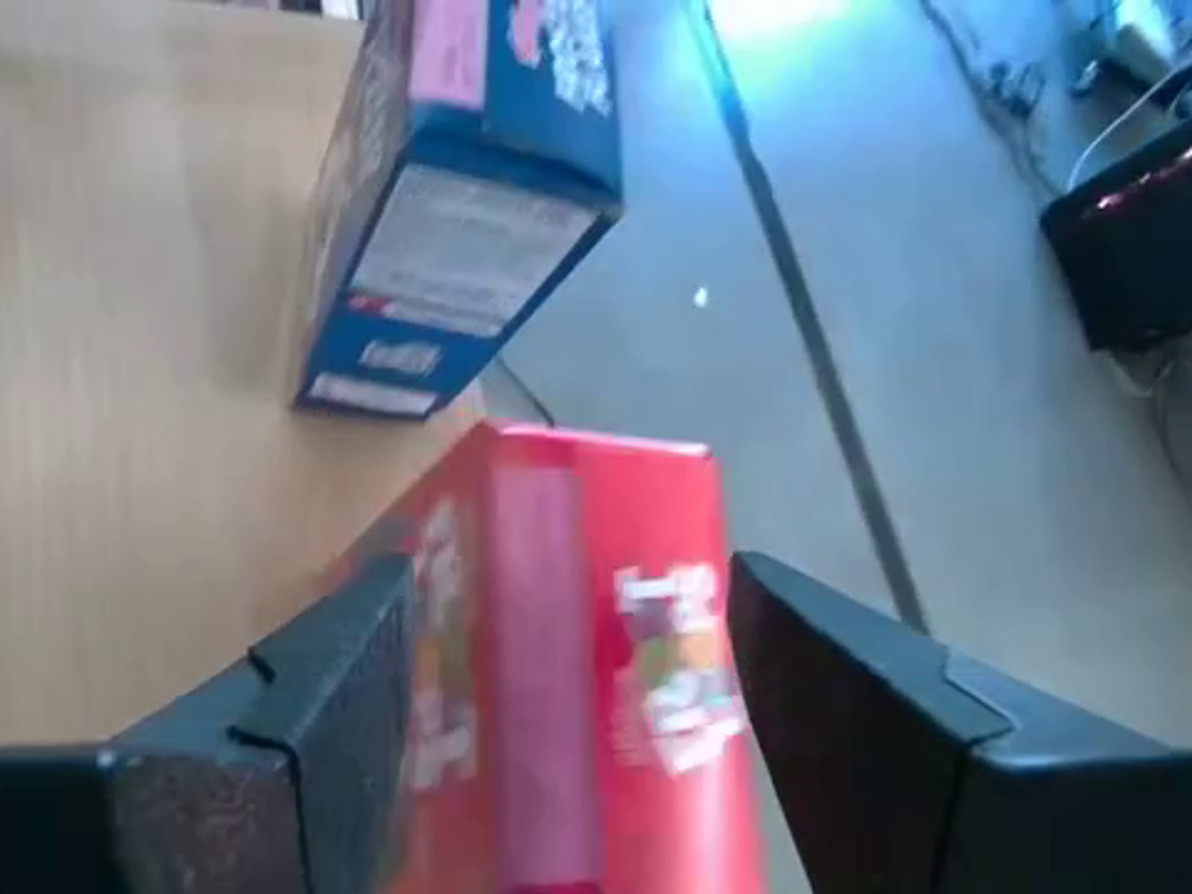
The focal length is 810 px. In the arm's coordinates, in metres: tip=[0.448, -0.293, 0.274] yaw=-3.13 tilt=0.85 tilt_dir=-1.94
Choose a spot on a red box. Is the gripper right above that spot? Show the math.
Red box: pixel (574, 656)
Where the gripper would land: (586, 585)
Gap right in the picture ≈ -0.010 m
Gap up in the picture ≈ -0.012 m
Picture right, in the arm's axes = (cos(yaw), sin(yaw)) = (cos(-3.13), sin(-3.13)) = (-1.000, -0.012)
Picture up, in the arm's axes = (-sin(yaw), cos(yaw)) = (0.012, -1.000)
Move = gap right × picture right + gap up × picture up = -0.010 × (-1.000, -0.012) + (-0.012) × (0.012, -1.000) = (0.010, 0.012) m
Goal = tip + move = (0.448, -0.293) + (0.010, 0.012) = (0.458, -0.281) m
Length of the move = √(0.010² + 0.012²) = 0.016 m
Lined up (within 0.02 m)? 0.016 < 0.02, so yes
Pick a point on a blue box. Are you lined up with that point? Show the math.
Blue box: pixel (458, 209)
Where the gripper would land: (586, 585)
Gap right in the picture ≈ -0.014 m
Gap up in the picture ≈ 0.073 m
Picture right, in the arm's axes = (cos(yaw), sin(yaw)) = (cos(-3.13), sin(-3.13)) = (-1.000, -0.012)
Picture up, in the arm's axes = (-sin(yaw), cos(yaw)) = (0.012, -1.000)
Move = gap right × picture right + gap up × picture up = -0.014 × (-1.000, -0.012) + 0.073 × (0.012, -1.000) = (0.015, -0.073) m
Goal = tip + move = (0.448, -0.293) + (0.015, -0.073) = (0.463, -0.366) m
Length of the move = √(0.015² + (-0.073)²) = 0.075 m
Lined up (within 0.02 m)? 0.075 ≥ 0.02, so no
